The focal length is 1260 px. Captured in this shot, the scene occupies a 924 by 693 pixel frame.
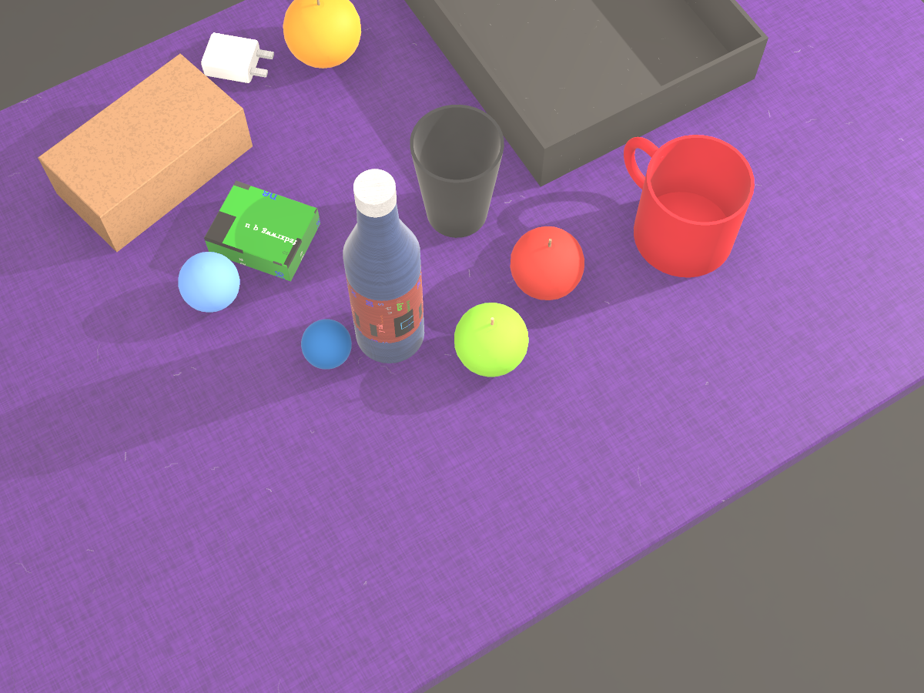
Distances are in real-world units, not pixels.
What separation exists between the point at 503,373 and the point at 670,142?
246 mm

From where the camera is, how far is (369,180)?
2.934 feet

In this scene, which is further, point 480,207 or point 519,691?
point 519,691

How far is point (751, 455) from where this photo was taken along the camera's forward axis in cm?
105.1

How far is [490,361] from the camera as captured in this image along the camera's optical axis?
3.410 ft

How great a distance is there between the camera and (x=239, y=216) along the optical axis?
1119 mm

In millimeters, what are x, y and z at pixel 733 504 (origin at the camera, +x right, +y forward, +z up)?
(407, 1888, -237)

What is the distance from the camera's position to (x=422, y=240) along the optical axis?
44.91 inches

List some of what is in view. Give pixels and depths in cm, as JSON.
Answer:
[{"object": "mug", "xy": [690, 193], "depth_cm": 115.9}, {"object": "bottle", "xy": [383, 273], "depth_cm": 95.4}]

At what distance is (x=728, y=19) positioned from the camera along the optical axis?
1.205 metres

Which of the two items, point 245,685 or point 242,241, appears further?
point 242,241

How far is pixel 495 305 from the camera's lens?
3.458 feet

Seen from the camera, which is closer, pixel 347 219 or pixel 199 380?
pixel 199 380

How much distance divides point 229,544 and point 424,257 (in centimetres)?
30.8

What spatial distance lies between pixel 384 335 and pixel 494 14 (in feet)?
1.303

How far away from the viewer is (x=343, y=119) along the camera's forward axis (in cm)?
119.9

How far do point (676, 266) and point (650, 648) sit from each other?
850 mm

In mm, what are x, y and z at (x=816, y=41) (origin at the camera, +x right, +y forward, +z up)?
(349, 1241, 301)
